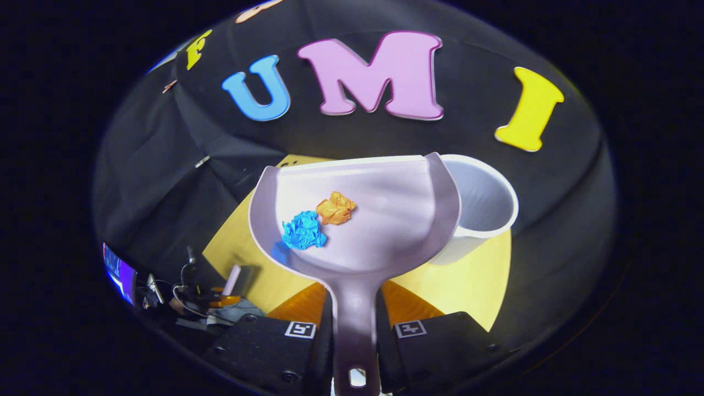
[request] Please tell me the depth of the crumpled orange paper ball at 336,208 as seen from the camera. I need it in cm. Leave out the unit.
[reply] 17.7
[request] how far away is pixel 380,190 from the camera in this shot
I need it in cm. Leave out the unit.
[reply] 18.4
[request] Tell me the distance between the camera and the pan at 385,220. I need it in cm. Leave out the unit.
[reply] 17.2
